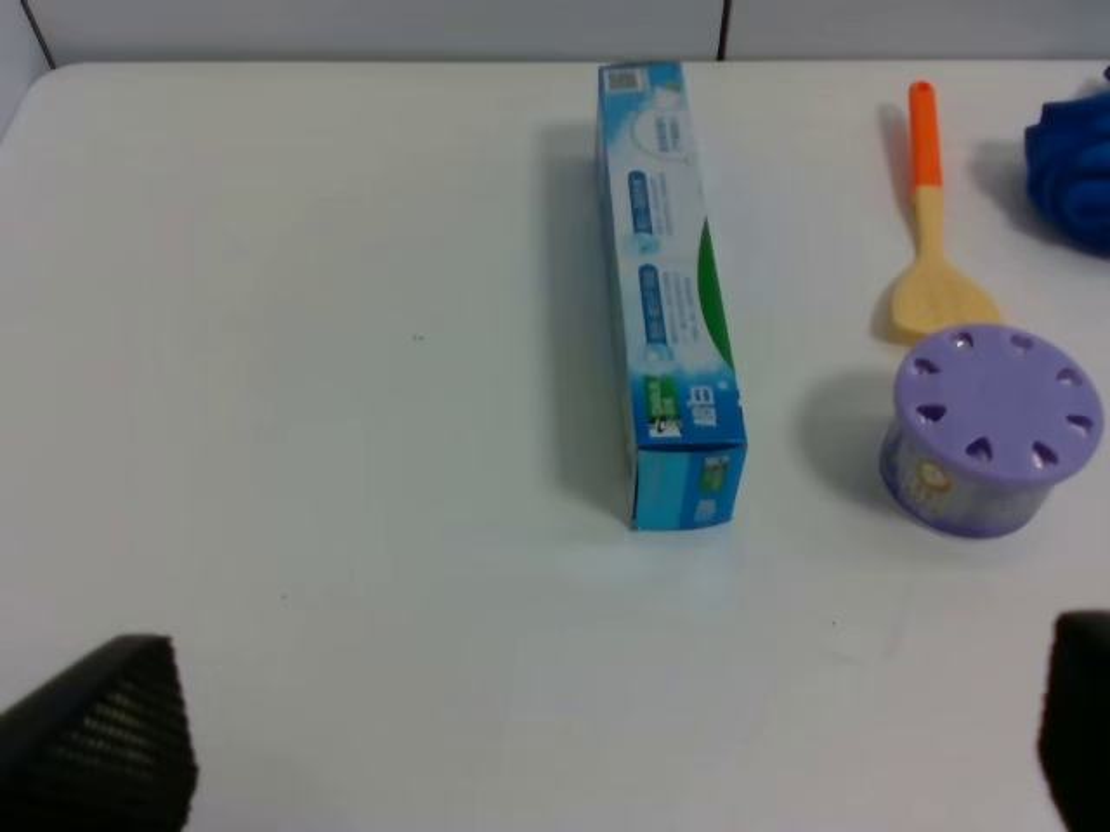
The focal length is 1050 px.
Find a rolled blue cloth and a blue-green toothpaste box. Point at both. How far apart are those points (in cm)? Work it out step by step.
Rolled blue cloth: pixel (1072, 167), depth ≈ 51.4 cm
Blue-green toothpaste box: pixel (668, 297), depth ≈ 44.0 cm
Gap in the image plane ≈ 21.4 cm
Depth gap = 51.4 - 44.0 = 7.4 cm
Straight-line distance = sqrt(gap in the image plane^2 + depth gap^2) = sqrt(21.4^2 + 7.4^2) = 22.6 cm
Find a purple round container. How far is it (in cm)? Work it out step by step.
Location: (989, 430)
Edge pixels: (900, 504), (1056, 349)
Size in the image = sqrt((1056 - 900)^2 + (504 - 349)^2) = 220 px
Physical size ≈ 8.7 cm
Depth = focal length * physical size / size in the image = 1050 * 8.7 / 220 = 41.5 cm
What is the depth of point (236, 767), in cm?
37.2
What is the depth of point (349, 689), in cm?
39.0
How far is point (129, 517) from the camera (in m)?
0.435
